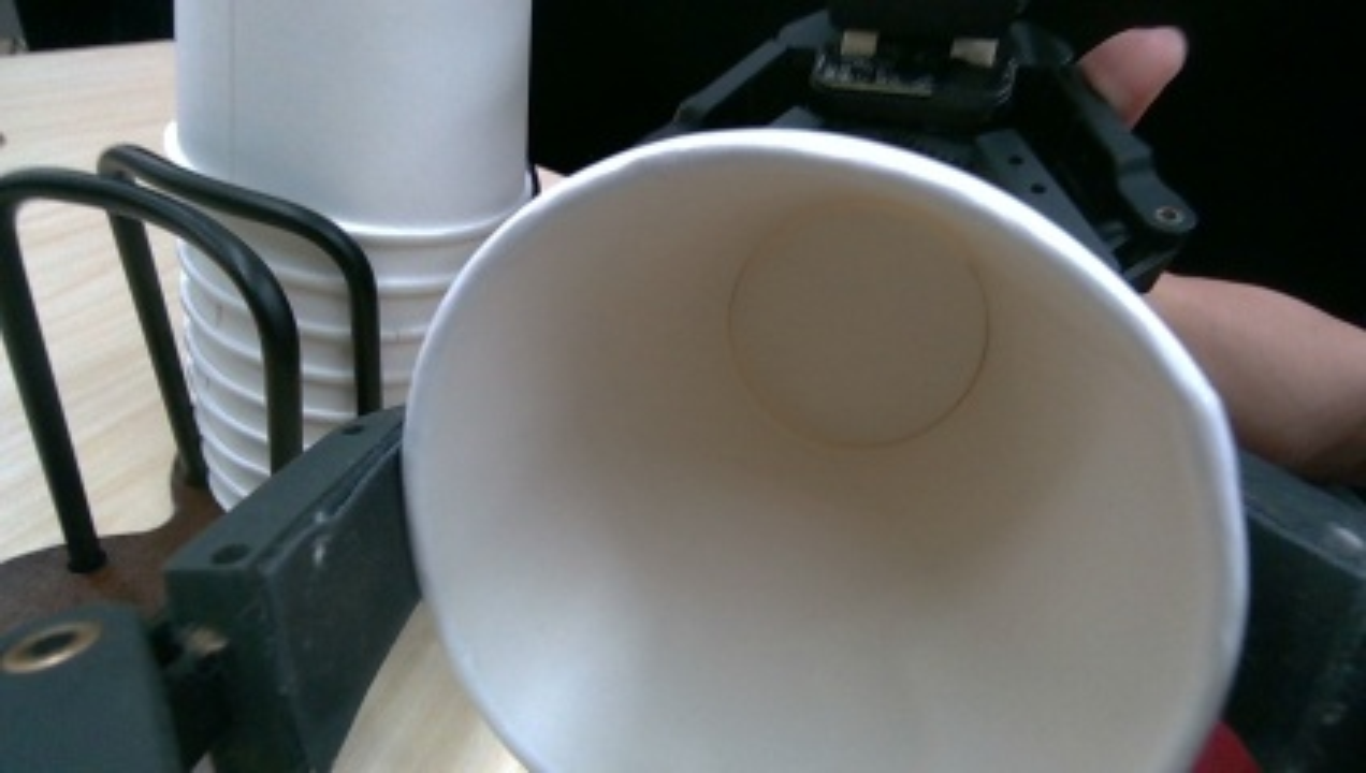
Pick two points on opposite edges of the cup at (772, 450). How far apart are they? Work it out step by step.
Physical size ≈ 7.3 cm
Opposite edges: (404, 450), (1232, 450)
Size in pixels = 1232 - 404 = 828 px
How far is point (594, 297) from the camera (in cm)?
8.1
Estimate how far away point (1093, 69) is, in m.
0.179
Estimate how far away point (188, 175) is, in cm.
14.9
